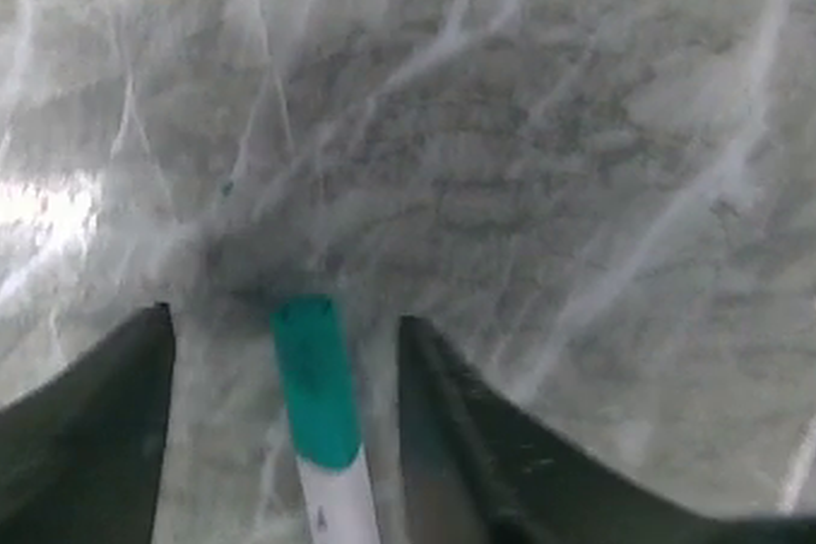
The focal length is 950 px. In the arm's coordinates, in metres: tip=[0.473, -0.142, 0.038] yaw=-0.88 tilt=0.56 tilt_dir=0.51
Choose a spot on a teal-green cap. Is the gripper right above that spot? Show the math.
Teal-green cap: pixel (309, 330)
Spot straight below the gripper: (279, 285)
Error right in the picture ≈ 0.005 m
Error up in the picture ≈ -0.007 m
Picture right, in the arm's axes = (cos(yaw), sin(yaw)) = (cos(-0.88), sin(-0.88)) = (0.637, -0.771)
Picture up, in the arm's axes = (-sin(yaw), cos(yaw)) = (0.771, 0.637)
Move = error right × picture right + error up × picture up = 0.005 × (0.637, -0.771) + (-0.007) × (0.771, 0.637) = (-0.002, -0.008) m
New position = tip + move = (0.473, -0.142) + (-0.002, -0.008) = (0.471, -0.150) m
Distance to move = √((-0.002)² + (-0.008)²) = 0.008 m
Lined up (within 0.02 m)? 0.008 < 0.02, so yes
